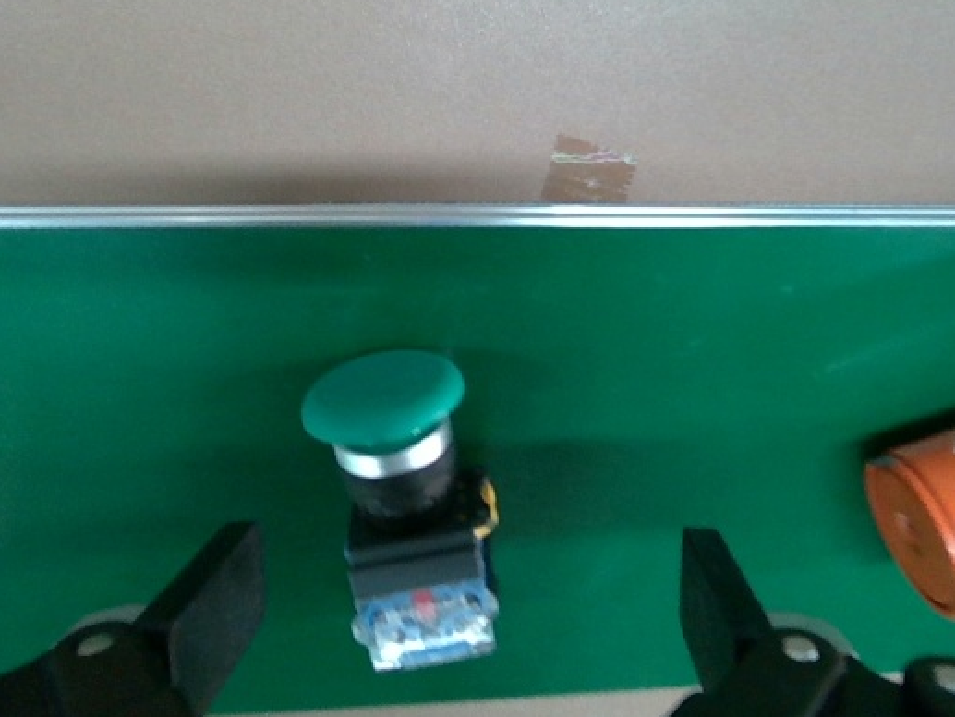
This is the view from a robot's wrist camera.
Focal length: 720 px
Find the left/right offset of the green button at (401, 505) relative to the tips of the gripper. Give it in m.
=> Left: 0.019 m.
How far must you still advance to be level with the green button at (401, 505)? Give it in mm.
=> Around 8 mm.
